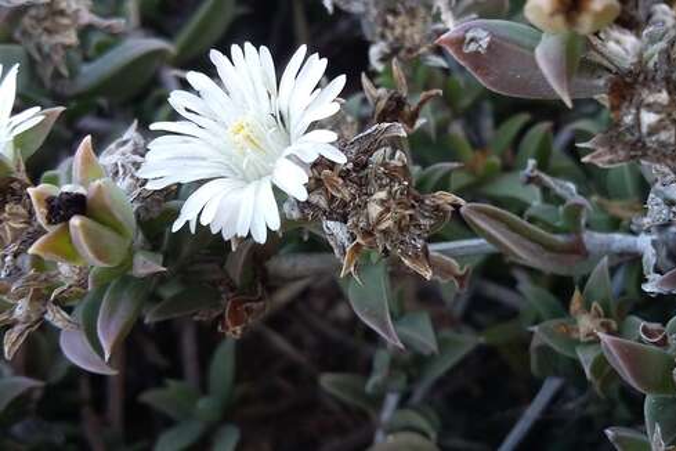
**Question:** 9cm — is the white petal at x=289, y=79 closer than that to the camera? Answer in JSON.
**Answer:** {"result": false}

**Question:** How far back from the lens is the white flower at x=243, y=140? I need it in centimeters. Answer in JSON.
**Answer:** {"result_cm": 18.9}

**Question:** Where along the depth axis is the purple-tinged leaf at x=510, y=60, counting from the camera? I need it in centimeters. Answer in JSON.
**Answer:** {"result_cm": 18.8}

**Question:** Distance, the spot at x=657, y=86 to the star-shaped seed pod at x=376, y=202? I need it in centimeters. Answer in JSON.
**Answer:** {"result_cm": 3.8}

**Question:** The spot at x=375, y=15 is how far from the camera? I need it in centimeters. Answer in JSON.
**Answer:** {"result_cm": 22.9}

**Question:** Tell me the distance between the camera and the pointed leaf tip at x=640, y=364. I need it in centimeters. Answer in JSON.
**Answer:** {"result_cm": 18.7}

